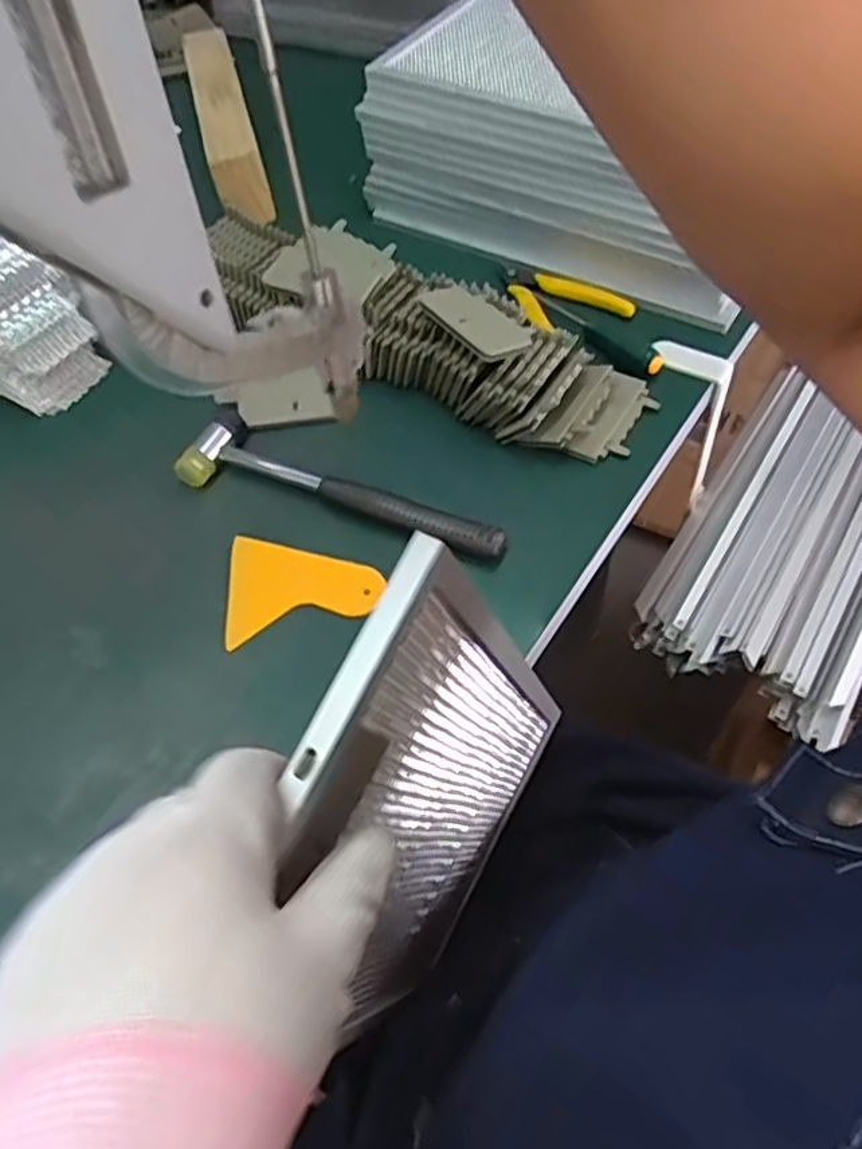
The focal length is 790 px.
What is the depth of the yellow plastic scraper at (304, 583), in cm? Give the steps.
Edge pixels: (227, 589), (384, 589)
Actual size ≈ 10.2 cm
Apparent size = 384 − 227 = 157 px
Distance = focal length × actual size ÷ apparent size = 790 × 10.2 ÷ 157 = 51.3 cm
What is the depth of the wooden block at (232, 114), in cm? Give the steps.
Edge pixels: (199, 30), (254, 222)
Actual size ≈ 20.0 cm
Apparent size = √((254 − 199)² + (222 − 30)²) = 200 px
Distance = focal length × actual size ÷ apparent size = 790 × 20.0 ÷ 200 = 79.0 cm
